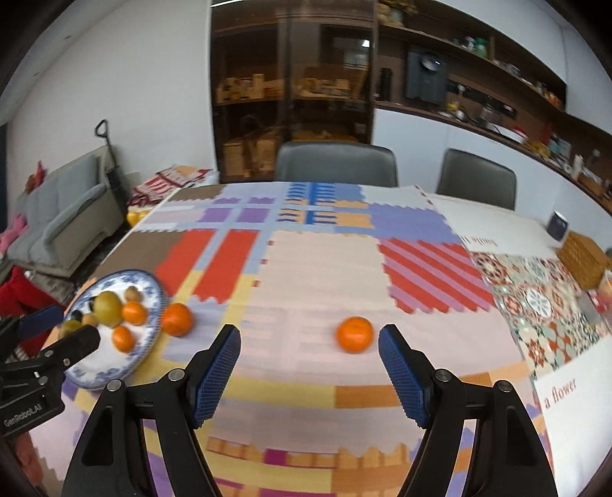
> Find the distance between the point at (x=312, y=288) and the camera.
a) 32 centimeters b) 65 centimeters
a
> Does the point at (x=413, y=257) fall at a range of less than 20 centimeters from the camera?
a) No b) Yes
a
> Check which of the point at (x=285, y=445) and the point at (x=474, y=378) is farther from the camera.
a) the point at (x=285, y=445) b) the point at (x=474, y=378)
b
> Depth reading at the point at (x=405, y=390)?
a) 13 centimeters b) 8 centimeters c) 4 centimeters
b
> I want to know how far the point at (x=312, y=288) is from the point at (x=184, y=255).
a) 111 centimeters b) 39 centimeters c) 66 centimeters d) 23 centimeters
d
